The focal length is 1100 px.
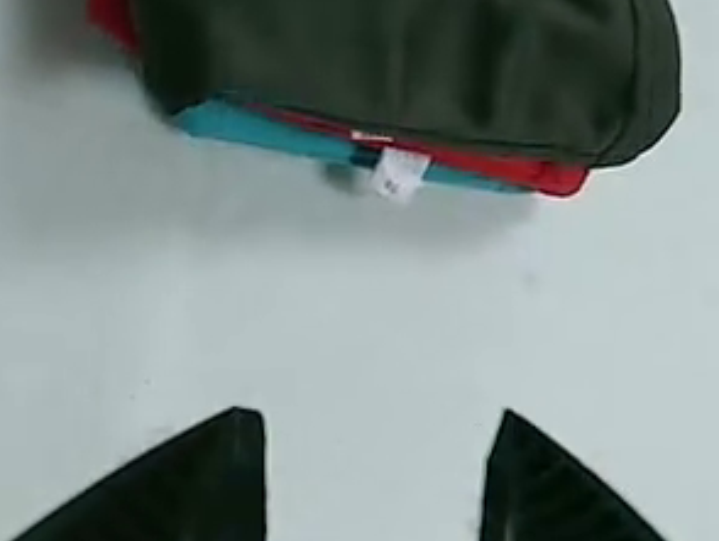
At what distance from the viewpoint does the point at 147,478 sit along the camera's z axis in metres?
0.120

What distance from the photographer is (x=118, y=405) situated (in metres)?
0.309

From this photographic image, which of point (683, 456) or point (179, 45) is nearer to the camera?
point (179, 45)

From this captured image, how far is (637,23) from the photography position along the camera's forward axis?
326 millimetres

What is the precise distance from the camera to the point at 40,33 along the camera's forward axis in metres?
0.317

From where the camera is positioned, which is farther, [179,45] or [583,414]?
[583,414]

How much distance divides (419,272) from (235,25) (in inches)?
4.60

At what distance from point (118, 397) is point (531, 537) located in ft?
0.711

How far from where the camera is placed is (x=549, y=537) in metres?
0.110

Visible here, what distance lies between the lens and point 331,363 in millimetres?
339

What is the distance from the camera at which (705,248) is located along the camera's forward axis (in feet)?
1.335

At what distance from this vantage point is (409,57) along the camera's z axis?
0.966 ft

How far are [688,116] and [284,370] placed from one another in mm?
188

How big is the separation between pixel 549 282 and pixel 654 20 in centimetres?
9.3

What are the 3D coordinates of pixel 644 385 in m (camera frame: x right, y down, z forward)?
(0.098, 0.040, 0.384)

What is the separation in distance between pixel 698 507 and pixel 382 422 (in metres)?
0.123

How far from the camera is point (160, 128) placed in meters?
0.327

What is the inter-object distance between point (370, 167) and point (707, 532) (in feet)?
0.580

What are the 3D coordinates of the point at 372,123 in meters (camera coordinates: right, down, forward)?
(0.003, -0.038, 0.285)

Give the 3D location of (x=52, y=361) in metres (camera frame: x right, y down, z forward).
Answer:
(-0.085, 0.025, 0.303)

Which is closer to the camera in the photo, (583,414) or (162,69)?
(162,69)
